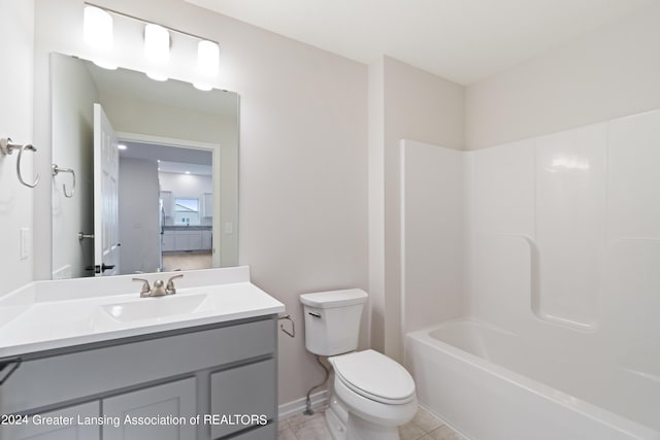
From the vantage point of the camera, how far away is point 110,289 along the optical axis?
142 centimetres

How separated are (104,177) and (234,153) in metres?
0.64

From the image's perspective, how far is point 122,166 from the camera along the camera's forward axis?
153 centimetres

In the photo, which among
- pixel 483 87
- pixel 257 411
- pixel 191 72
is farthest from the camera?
pixel 483 87

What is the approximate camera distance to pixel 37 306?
4.03 feet

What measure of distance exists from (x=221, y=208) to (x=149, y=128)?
0.55 metres

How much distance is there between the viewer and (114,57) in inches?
57.4

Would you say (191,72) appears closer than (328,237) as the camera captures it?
Yes

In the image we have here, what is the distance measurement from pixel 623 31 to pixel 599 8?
0.24 m

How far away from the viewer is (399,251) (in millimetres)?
2199

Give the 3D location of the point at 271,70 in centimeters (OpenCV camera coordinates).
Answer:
(-37, -94, 187)

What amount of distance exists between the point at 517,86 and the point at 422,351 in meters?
2.12

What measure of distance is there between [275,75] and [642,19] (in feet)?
7.03

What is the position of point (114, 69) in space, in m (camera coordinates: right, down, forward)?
(-1.05, -0.73, 1.45)

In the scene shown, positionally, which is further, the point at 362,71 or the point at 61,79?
the point at 362,71

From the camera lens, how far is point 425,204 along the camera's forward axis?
2.30 meters

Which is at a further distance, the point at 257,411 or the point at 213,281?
the point at 213,281

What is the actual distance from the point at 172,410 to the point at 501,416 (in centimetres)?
159

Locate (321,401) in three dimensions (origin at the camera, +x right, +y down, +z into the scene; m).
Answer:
(-0.06, 1.24, 2.04)

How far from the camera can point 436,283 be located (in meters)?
2.35

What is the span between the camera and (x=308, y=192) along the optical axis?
201 centimetres

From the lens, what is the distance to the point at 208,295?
147cm

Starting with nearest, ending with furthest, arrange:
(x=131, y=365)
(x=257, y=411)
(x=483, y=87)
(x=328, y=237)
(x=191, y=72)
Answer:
1. (x=131, y=365)
2. (x=257, y=411)
3. (x=191, y=72)
4. (x=328, y=237)
5. (x=483, y=87)
